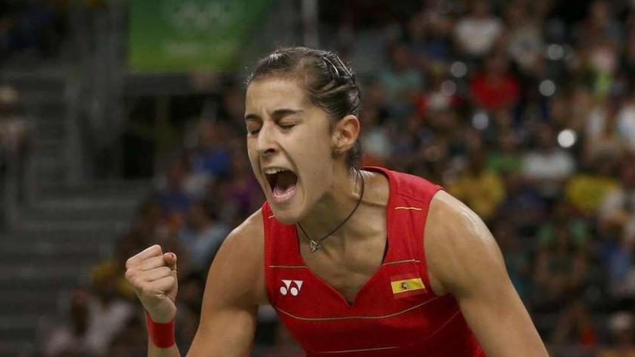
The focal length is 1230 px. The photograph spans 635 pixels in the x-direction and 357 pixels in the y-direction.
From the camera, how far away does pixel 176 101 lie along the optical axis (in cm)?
1370

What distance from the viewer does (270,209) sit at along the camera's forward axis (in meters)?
4.11

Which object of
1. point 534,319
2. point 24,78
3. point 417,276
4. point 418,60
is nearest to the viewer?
point 417,276

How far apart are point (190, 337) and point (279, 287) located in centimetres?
547

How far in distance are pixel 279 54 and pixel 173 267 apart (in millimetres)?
729

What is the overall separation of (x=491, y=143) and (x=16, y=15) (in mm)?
6764

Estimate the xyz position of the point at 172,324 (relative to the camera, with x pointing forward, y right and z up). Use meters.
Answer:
(3.89, -0.46, -0.46)

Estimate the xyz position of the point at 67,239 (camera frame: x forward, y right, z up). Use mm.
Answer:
(12875, -2615, -636)

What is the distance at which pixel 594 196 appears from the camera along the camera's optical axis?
1009 cm

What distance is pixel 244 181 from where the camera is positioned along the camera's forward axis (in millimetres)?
10772

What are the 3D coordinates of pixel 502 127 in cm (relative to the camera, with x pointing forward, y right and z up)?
(1061, 159, 44)

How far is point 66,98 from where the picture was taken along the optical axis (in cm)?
1381

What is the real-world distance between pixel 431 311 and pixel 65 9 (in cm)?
1165

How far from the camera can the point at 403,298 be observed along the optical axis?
3871mm

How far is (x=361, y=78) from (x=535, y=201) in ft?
8.86

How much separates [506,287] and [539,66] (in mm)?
7867

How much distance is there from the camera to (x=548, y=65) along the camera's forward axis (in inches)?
453

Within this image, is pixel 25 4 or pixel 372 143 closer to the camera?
pixel 372 143

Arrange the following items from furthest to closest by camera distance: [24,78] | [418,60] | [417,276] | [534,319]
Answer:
[24,78] > [418,60] > [534,319] > [417,276]

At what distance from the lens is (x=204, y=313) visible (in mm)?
4127

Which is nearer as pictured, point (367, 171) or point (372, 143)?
point (367, 171)

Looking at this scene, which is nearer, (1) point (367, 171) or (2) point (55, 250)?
(1) point (367, 171)

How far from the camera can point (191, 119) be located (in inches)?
536
